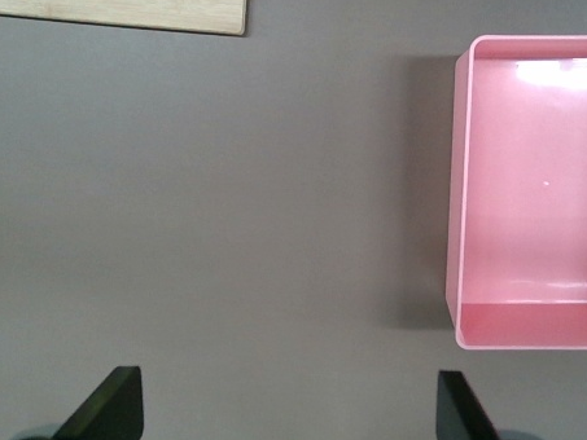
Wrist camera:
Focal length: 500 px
Seen from the camera, point (322, 74) lies at a depth of 0.574m.
Seen from the camera, point (9, 45) lies at a depth of 0.600m.
Seen from the camera, point (416, 373) lies at a depth of 0.649m.
Seen from the camera, point (363, 396) lies at a depth of 0.663m.
